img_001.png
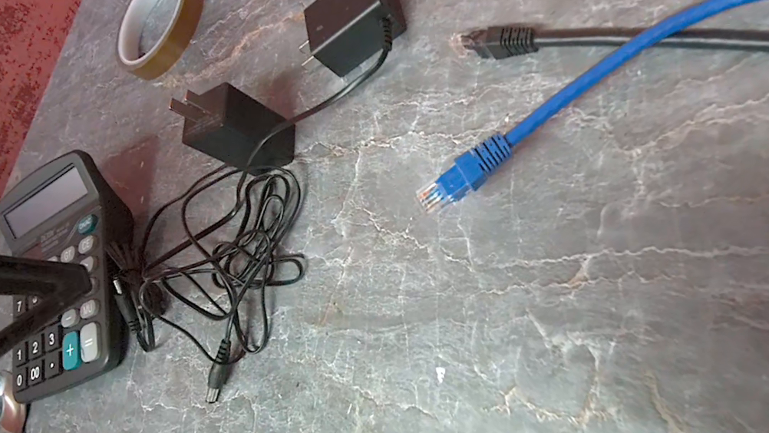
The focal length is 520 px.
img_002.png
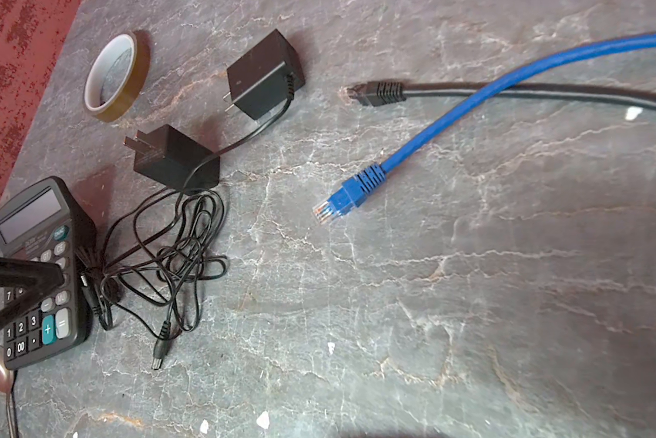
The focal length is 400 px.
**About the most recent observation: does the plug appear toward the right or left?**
left

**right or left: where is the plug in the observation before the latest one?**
left

